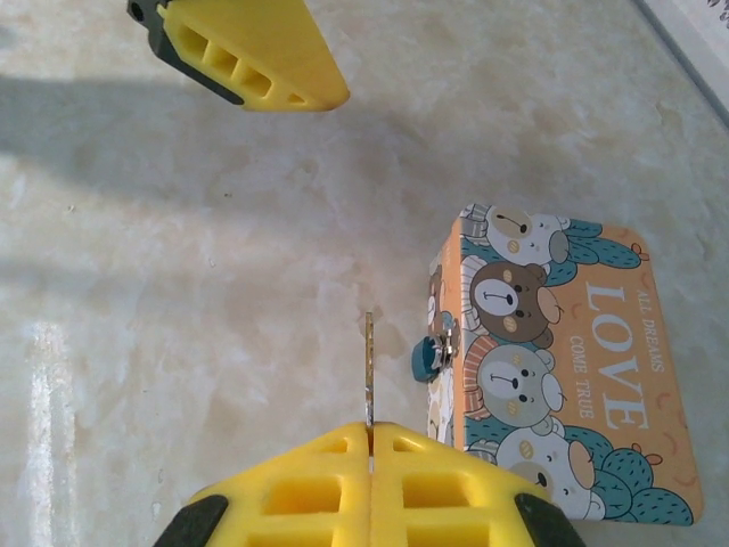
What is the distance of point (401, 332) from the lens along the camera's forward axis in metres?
0.32

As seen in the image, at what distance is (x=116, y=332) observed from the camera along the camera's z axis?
0.28 m

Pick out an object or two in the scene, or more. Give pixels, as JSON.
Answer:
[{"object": "thin silvery strip", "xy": [368, 365]}]

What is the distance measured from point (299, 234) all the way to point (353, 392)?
0.402 feet

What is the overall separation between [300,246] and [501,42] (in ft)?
1.07

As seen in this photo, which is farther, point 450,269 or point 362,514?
point 450,269

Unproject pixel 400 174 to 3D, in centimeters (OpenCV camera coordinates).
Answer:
(3.0, -8.6, 37.3)

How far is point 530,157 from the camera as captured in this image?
40.5 centimetres

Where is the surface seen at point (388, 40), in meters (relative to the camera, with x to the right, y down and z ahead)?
(0.024, -0.235, 0.439)

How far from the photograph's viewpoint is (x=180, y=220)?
32.3cm

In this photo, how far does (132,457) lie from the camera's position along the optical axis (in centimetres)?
25.7

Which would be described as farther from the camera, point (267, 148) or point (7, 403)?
point (267, 148)

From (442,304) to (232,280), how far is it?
5.68 inches

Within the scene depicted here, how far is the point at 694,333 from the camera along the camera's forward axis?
0.36m

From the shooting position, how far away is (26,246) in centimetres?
29.6

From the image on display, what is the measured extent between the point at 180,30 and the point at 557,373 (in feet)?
0.77

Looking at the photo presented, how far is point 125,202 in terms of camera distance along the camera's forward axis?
0.32 meters

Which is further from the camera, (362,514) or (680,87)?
(680,87)
